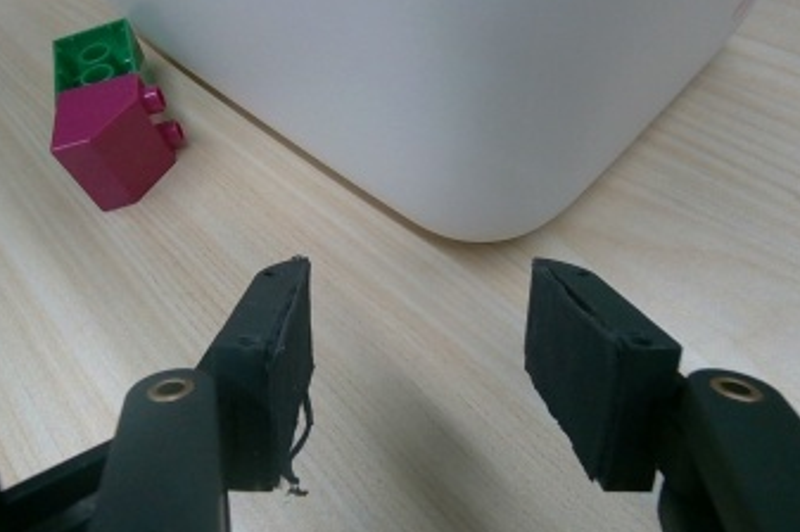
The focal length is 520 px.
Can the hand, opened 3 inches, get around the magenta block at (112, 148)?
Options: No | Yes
Yes
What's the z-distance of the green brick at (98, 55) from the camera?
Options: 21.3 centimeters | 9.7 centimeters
21.3 centimeters
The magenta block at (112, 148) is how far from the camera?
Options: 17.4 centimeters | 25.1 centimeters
17.4 centimeters
